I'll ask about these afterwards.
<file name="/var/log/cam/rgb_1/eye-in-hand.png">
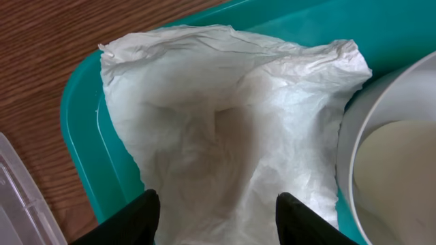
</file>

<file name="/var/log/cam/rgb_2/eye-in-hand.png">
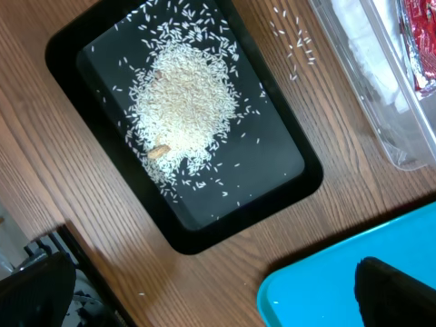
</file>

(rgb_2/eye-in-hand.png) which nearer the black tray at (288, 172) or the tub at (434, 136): tub
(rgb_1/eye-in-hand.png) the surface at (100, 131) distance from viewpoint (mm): 155
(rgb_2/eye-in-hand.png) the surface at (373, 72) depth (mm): 295
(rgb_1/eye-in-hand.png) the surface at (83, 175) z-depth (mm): 145
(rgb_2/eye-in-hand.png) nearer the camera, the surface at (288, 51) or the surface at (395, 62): surface at (395, 62)
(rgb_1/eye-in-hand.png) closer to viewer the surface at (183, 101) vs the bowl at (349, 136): bowl at (349, 136)
